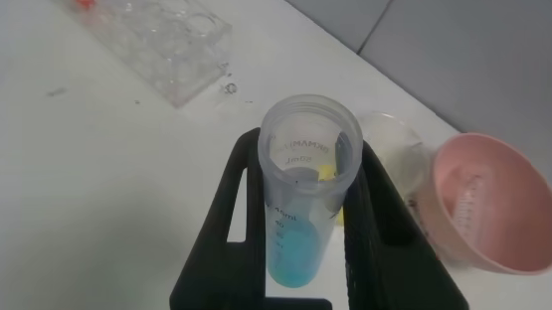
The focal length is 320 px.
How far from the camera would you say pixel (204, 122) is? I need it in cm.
About 36.5 cm.
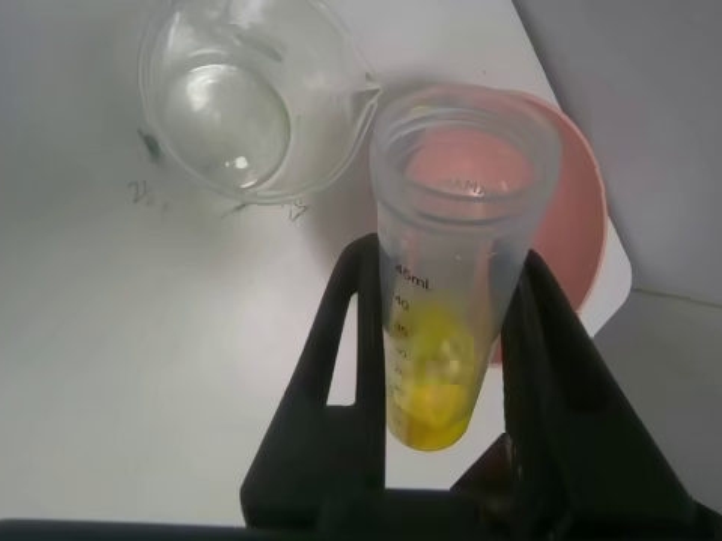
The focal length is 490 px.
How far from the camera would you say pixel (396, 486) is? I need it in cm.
About 34.0 cm.
